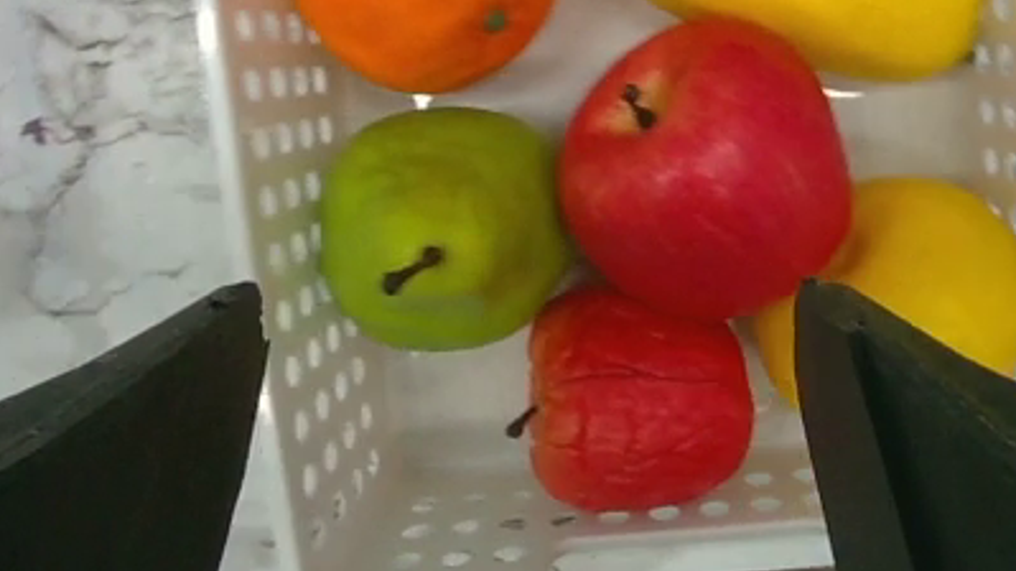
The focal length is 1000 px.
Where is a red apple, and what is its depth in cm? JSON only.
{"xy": [704, 161], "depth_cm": 23.7}
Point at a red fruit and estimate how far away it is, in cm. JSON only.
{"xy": [642, 396], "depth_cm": 26.4}
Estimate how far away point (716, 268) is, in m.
0.25
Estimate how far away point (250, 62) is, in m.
0.25
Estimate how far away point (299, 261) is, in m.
0.27
